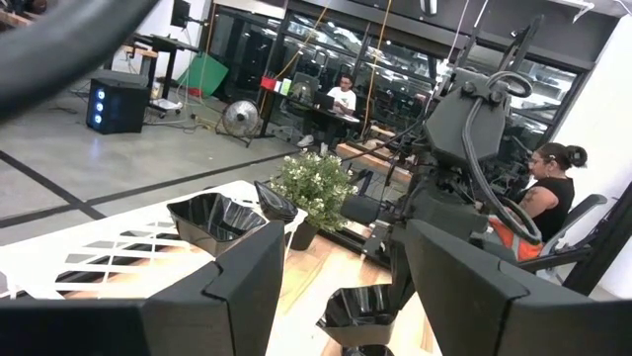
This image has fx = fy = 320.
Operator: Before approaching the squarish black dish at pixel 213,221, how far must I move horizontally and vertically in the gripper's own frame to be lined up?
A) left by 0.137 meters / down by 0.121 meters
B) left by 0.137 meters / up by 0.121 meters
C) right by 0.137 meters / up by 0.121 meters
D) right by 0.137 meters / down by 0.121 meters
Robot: A) left by 0.137 meters / down by 0.121 meters
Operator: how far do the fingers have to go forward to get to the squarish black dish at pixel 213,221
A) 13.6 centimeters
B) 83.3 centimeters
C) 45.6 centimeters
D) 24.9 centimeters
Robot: D) 24.9 centimeters
